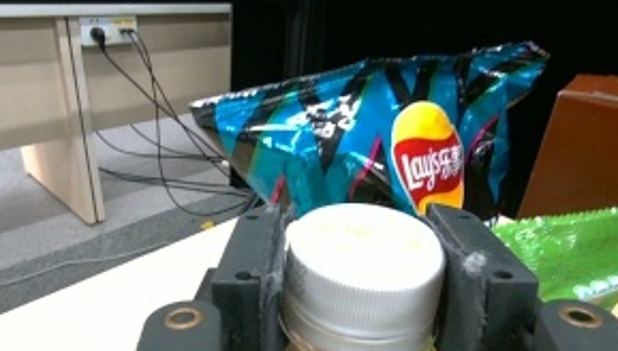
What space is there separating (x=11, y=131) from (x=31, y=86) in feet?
0.446

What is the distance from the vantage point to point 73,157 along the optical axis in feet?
4.939

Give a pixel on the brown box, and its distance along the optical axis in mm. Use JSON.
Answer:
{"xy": [604, 144], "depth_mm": 198}

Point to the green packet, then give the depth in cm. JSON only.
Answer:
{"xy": [576, 249], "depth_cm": 17.2}

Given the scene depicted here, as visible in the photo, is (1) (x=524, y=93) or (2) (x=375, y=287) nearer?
(2) (x=375, y=287)

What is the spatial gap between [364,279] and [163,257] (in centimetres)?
34.7

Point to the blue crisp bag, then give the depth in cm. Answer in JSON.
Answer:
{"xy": [368, 129], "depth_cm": 18.5}

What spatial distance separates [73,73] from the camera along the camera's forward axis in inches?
53.83

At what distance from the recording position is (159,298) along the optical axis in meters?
0.344

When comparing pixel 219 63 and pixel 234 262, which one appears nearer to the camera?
pixel 234 262

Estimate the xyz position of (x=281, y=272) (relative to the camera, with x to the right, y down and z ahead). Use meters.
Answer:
(-0.005, 0.018, 0.086)

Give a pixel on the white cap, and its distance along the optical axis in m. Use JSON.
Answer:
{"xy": [362, 272], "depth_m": 0.077}

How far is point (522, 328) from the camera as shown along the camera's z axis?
0.073 metres

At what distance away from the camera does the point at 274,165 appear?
178 mm

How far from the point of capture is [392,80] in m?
0.207

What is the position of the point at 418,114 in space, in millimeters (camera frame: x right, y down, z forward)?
(47, -26, 202)

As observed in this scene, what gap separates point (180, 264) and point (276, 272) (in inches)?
12.67

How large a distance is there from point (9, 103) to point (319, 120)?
1379mm

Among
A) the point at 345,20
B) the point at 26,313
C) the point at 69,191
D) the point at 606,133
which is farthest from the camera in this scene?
the point at 69,191

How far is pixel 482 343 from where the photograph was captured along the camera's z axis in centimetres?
7.4

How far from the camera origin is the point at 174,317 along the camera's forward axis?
69 mm
